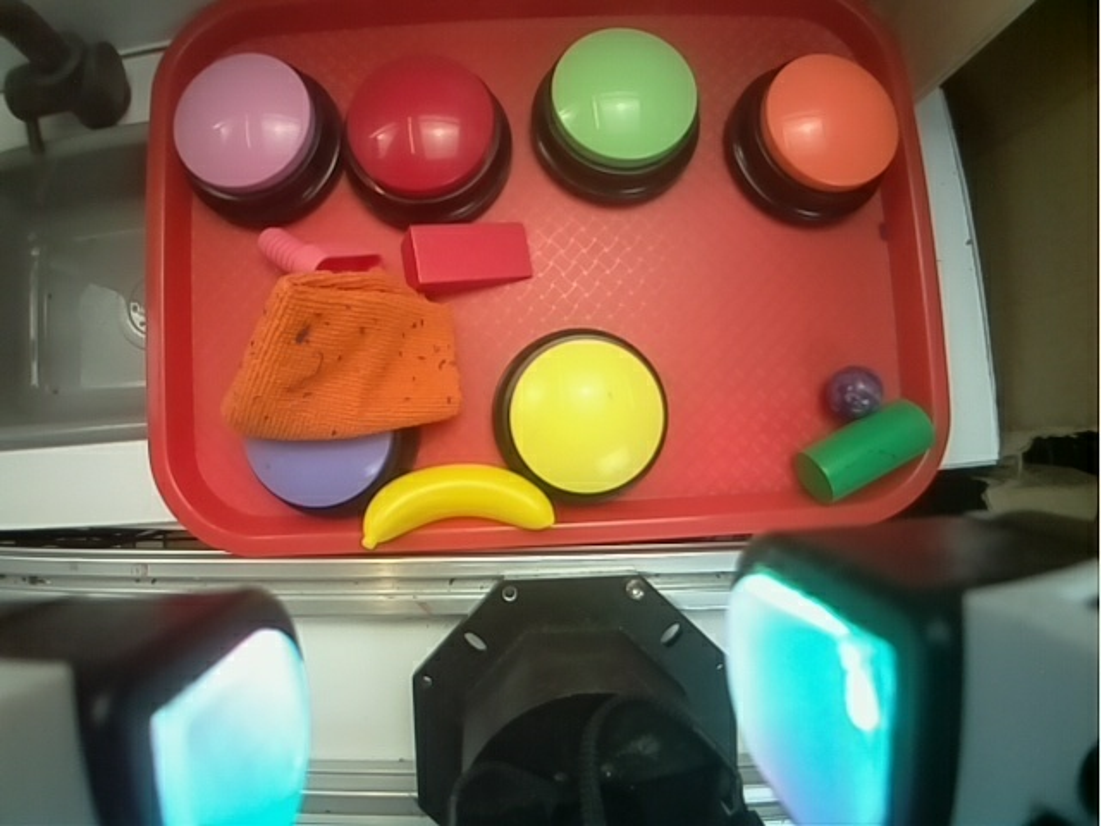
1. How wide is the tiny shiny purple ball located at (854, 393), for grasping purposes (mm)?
27 millimeters
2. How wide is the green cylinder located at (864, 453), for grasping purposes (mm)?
29 millimeters
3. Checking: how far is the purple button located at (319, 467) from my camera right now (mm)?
278 millimeters
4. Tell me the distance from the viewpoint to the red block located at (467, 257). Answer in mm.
293 millimeters
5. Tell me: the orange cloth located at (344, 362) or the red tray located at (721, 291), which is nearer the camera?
the orange cloth
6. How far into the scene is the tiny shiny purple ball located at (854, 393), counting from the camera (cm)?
27.7 centimeters
